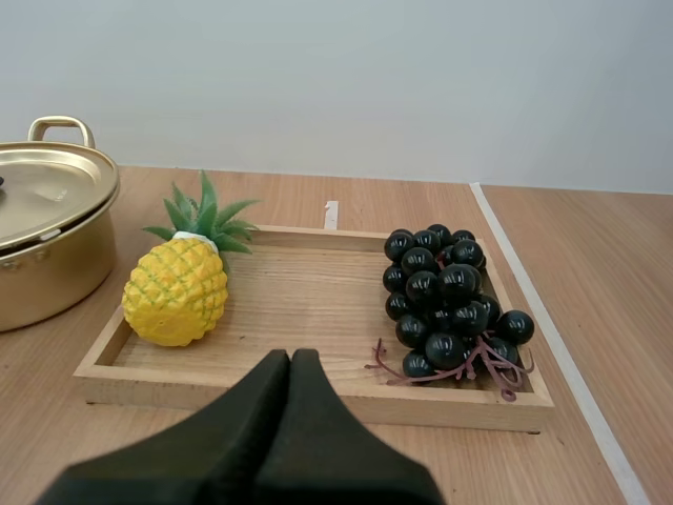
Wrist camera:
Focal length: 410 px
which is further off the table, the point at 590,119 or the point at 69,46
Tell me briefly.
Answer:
The point at 69,46 is higher.
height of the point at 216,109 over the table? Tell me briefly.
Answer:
It's 0.071 meters up.
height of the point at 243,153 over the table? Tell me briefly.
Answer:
Its height is 0.022 meters.
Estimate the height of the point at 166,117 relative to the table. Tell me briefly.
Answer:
It's 0.060 meters up.
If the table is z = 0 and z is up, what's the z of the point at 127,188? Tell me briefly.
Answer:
Its height is 0.000 meters.
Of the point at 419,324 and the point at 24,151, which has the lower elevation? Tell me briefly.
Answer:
It's the point at 419,324.
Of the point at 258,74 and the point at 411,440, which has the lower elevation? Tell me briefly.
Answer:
The point at 411,440 is lower.
